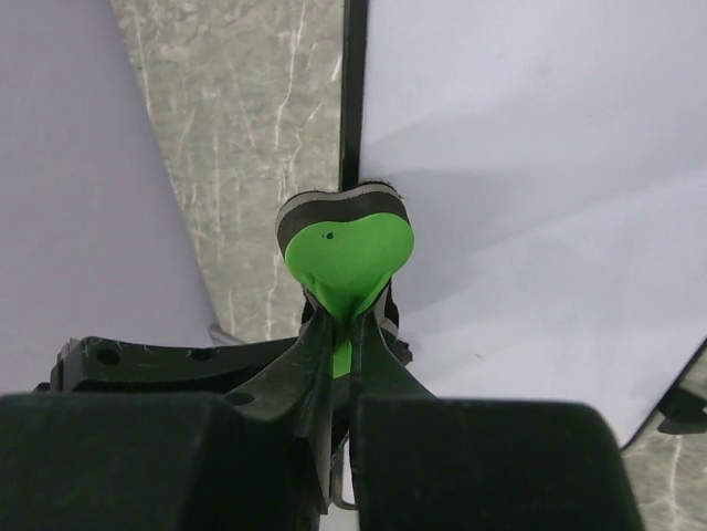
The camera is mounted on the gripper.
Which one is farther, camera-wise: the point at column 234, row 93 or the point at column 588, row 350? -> point at column 234, row 93
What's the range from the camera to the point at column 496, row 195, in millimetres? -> 169
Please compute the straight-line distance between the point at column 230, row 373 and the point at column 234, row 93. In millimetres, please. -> 332
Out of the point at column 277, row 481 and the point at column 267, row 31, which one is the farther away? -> point at column 267, row 31
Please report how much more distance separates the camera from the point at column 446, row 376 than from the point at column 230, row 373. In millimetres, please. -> 98
